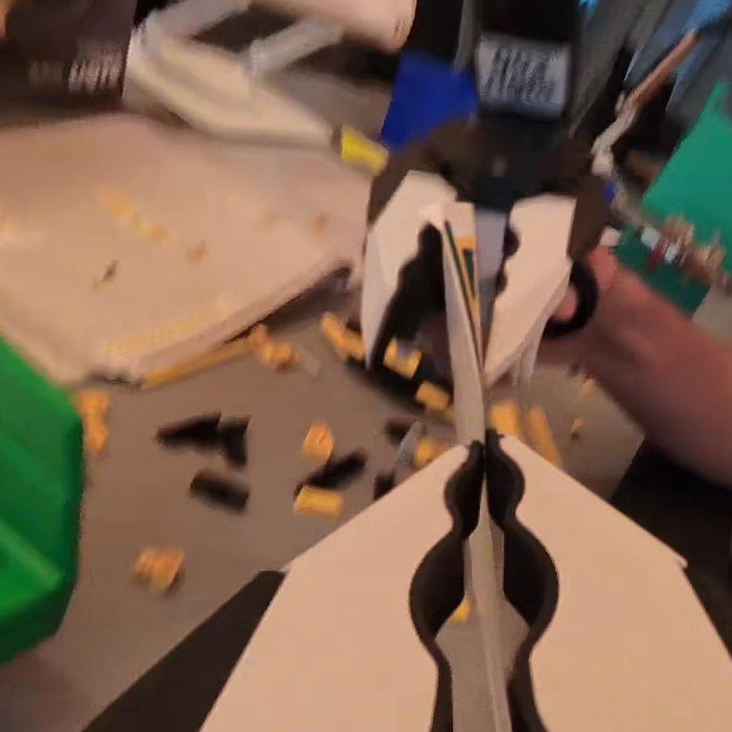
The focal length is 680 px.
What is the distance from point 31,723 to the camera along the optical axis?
0.715 ft

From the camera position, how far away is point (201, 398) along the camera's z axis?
15.27 inches

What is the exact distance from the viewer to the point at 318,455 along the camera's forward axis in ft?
1.25

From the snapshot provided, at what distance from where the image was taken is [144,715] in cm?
7.4

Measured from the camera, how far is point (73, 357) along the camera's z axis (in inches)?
14.54

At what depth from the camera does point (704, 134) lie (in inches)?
65.22

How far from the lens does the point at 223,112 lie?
769mm

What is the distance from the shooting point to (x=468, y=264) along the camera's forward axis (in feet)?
0.57

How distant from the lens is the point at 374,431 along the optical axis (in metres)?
0.43
